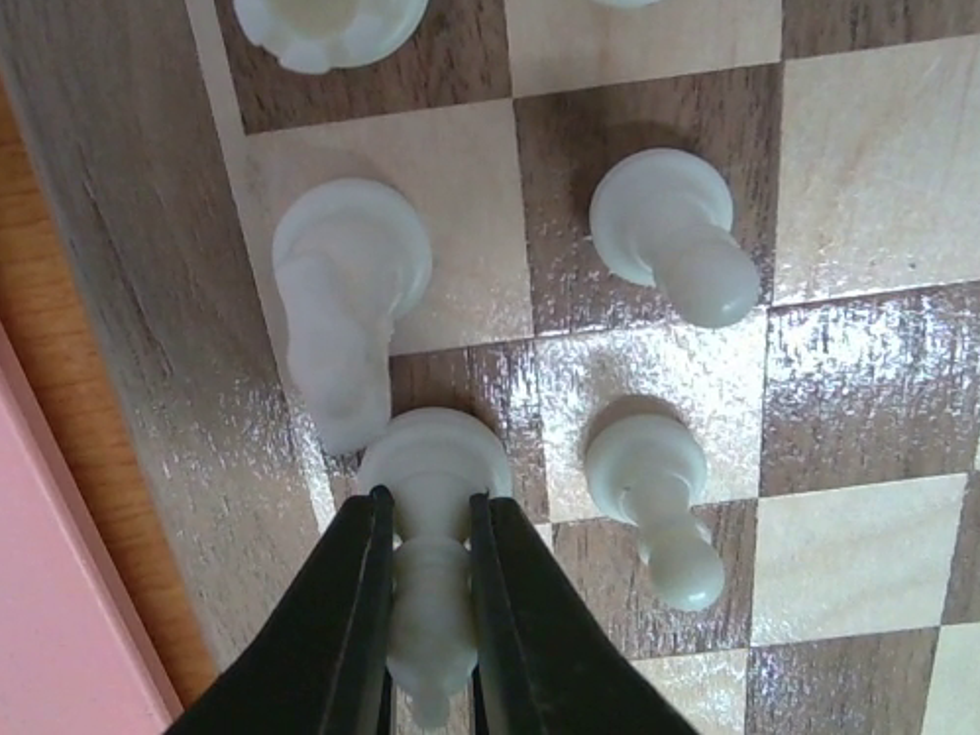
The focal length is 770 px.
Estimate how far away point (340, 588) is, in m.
0.068
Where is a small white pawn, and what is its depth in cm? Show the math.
Location: (660, 215)
Edge pixels: (607, 265), (732, 222)
Apparent size = √((732 − 607)² + (265 − 222)²) = 132 px
Real size ≈ 1.4 cm
Distance = focal length × real size / apparent size = 770 × 1.4 / 132 = 8.2 cm
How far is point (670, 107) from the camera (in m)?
0.085
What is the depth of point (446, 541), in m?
0.086
